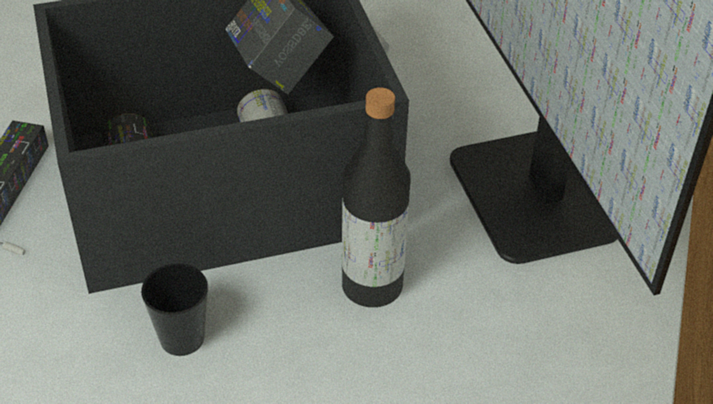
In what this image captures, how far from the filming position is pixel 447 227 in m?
1.455

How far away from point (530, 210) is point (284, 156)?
0.358m

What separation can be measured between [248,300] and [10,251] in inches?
12.24

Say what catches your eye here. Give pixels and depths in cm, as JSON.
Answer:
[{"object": "box", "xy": [278, 39], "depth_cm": 134.8}, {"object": "cup", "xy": [176, 297], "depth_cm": 131.1}]

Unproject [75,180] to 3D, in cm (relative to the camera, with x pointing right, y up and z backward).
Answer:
(-31.0, 2.4, -123.3)

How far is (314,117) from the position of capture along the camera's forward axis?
1.269 m

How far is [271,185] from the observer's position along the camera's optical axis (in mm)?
1326

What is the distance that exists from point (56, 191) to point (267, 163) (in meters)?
0.352

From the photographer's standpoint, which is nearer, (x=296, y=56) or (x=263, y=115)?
(x=296, y=56)

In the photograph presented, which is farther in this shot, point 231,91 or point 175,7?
point 231,91

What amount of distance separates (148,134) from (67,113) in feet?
0.419

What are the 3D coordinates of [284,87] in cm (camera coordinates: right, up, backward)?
(-8.8, 14.0, -137.8)

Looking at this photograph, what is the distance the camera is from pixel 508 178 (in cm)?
150.7

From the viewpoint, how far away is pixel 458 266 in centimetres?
140.8

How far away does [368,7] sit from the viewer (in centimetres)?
178.8

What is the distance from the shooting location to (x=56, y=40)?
1.441 m

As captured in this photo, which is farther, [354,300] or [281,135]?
[354,300]

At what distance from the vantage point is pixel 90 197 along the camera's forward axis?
49.47 inches
